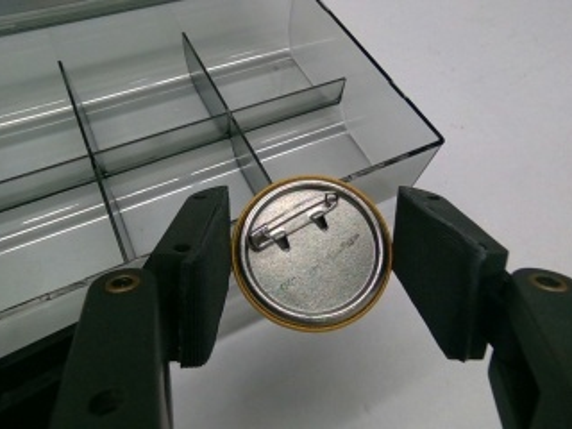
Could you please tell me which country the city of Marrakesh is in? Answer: Morocco
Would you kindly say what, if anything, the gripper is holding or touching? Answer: The gripper is holding a round pin badge between its fingers, with the back facing the camera.
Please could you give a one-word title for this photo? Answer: Badge
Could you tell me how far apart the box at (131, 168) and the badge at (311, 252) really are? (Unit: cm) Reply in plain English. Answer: Going straight from the box at (131, 168) to the badge at (311, 252) covers 10.7 centimeters.
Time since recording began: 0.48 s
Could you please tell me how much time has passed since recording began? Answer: 0.48 seconds have passed since recording began.
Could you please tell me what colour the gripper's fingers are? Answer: The gripper's fingers are black.
